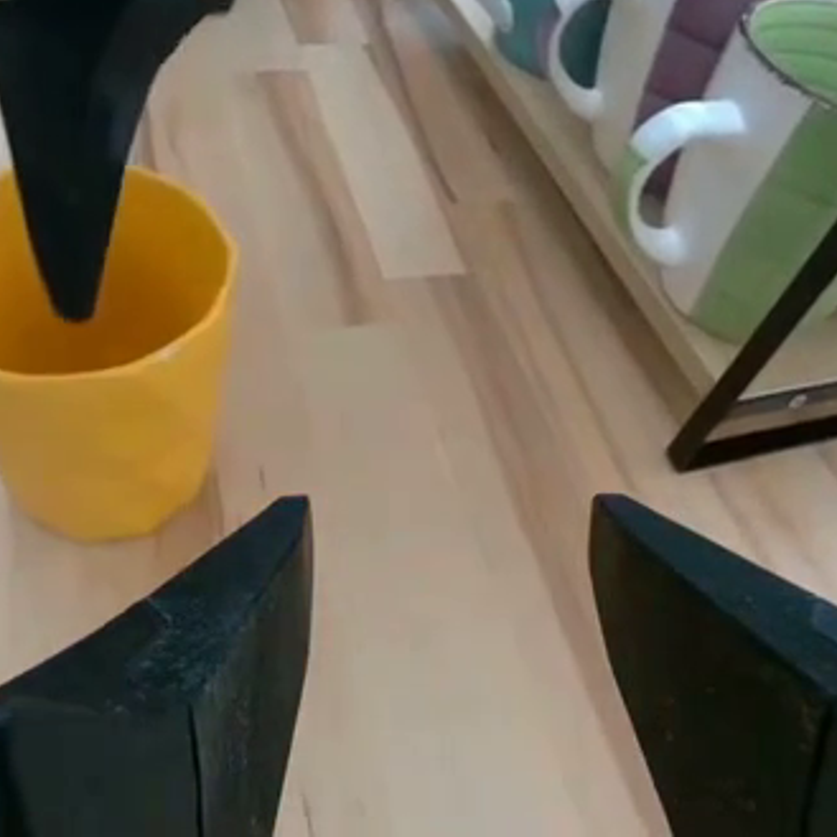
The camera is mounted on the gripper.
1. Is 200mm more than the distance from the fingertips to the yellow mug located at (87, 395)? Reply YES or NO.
YES
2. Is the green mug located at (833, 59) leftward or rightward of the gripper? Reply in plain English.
Horizontally, the green mug located at (833, 59) is offset from the gripper to the right.
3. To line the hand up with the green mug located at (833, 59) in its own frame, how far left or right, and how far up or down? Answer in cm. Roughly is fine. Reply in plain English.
The sideways and vertical offset from the gripper's axis to the green mug located at (833, 59) is 15cm to the right and 6cm up.
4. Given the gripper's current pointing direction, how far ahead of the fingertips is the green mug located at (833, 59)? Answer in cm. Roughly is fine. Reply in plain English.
The green mug located at (833, 59) lies ahead of the gripper tips, along the gripper axis, by 22cm.
